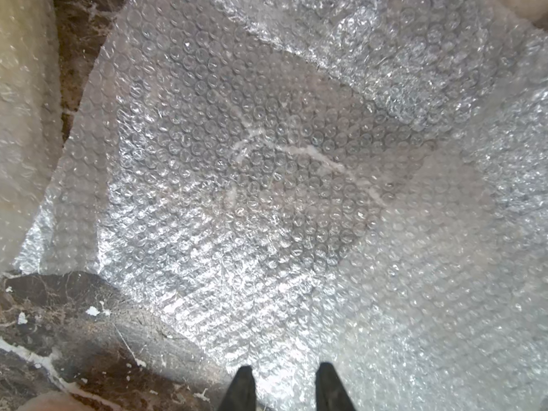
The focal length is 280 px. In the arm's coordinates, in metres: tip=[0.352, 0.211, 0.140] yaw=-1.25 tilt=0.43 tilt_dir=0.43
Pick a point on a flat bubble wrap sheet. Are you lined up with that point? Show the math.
Flat bubble wrap sheet: at (319, 187)
Where the gripper would land: (294, 283)
Offset right in the image ~ 0.019 m
Offset up in the image ~ 0.070 m
Image right, in the arm's axes = (cos(yaw), sin(yaw)) = (cos(-1.25), sin(-1.25)) = (0.315, -0.949)
Image up, in the arm's axes = (-sin(yaw), cos(yaw)) = (0.949, 0.315)
Move = offset right * image right + offset up * image up = 0.019 * (0.315, -0.949) + 0.070 * (0.949, 0.315) = (0.072, 0.004) m
Target = tip + move = (0.352, 0.211) + (0.072, 0.004) = (0.424, 0.215) m
Length of the move = sqrt(0.072**2 + 0.004**2) = 0.072 m
Lined up (within 0.02 m)? 0.072 >= 0.02, so no
